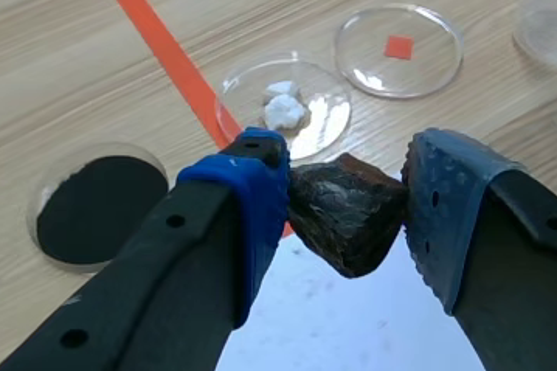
Estimate the dark brown mineral seen at [346, 205]'s real width, not how big it looks in the image. Reply in plain English. I'd say 28 millimetres.
